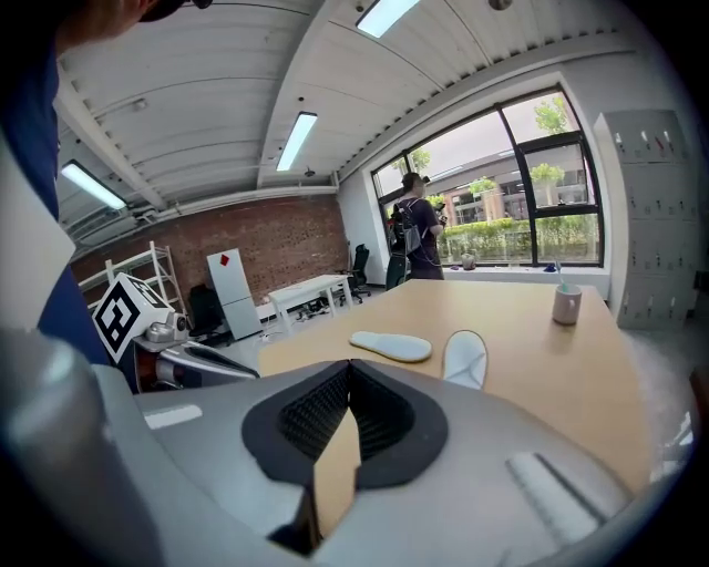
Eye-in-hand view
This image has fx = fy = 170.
[request] Give me the depth of point x=317, y=177.
[reply] approx. 11.1 feet
[request] How far does the camera sit from point x=199, y=241?
[reply] approx. 7.7 feet
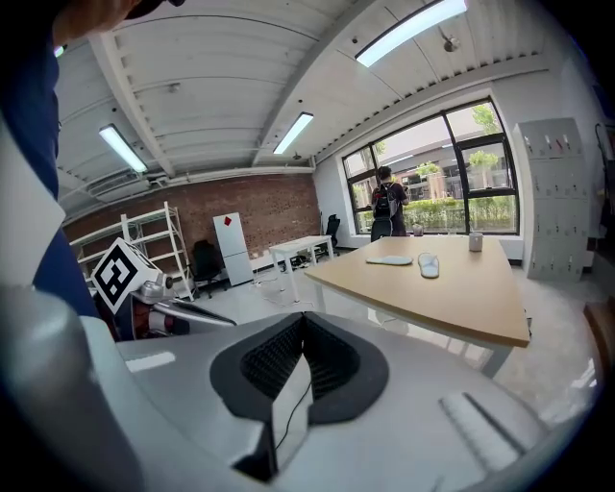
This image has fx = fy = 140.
[request] Give me the depth of point x=315, y=111.
[reply] approx. 6.2 feet
[request] How far does the camera sit from point x=278, y=169?
[reply] approx. 10.6 feet
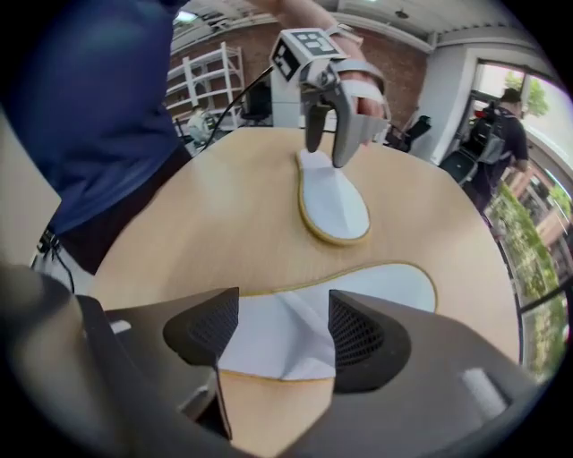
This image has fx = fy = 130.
[request] Give me the depth of point x=215, y=216.
[reply] approx. 0.6 feet
[request] How far does the camera sit from point x=299, y=163?
[reply] approx. 0.9 feet
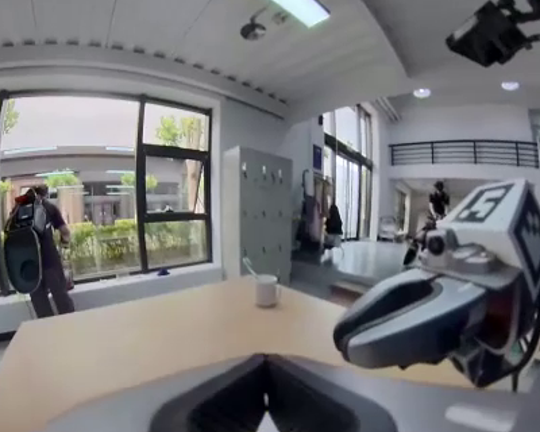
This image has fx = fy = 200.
[request] Give me the depth of point x=326, y=209.
[reply] approx. 11.0 feet
[request] How far does the camera sit from point x=294, y=215?
[reply] approx. 10.6 feet
